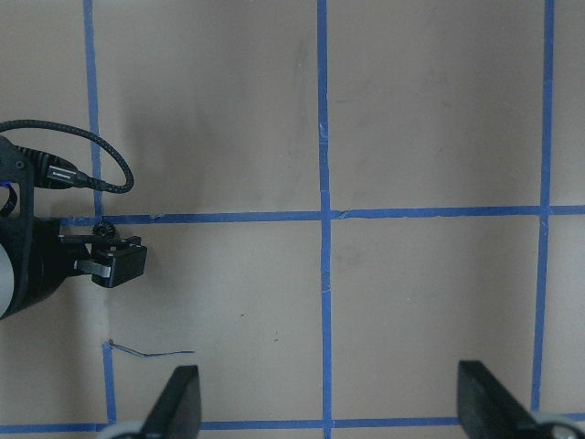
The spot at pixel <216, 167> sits 0.455 metres from the camera.
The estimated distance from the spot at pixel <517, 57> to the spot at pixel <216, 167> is 0.338 metres.
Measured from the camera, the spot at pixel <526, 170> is 0.456 metres away.
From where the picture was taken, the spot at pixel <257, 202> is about 0.459 metres away.
